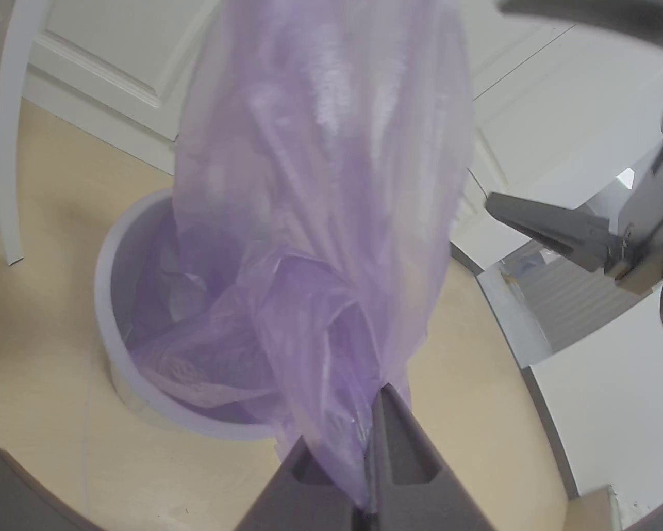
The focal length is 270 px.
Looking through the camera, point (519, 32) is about 0.317 m away.
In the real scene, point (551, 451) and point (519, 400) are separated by 0.649 m, point to point.
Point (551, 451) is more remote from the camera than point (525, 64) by 0.960 m.
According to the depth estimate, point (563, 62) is 0.354 m from the camera.
